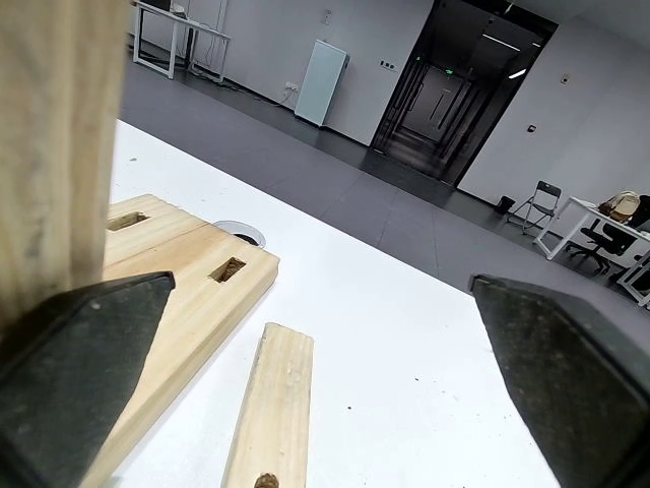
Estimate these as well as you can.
Q1. Let me know the depth of the point at column 113, row 341.
A1. 6.6 centimetres

Q2. The point at column 89, row 436 — depth?
A2. 6.0 centimetres

Q3. Distance of the point at column 293, row 440 from the lens?
A3. 16.1 centimetres

Q4. Give me the direct distance from the point at column 113, row 341 to the point at column 293, row 440.
A4. 12.5 centimetres

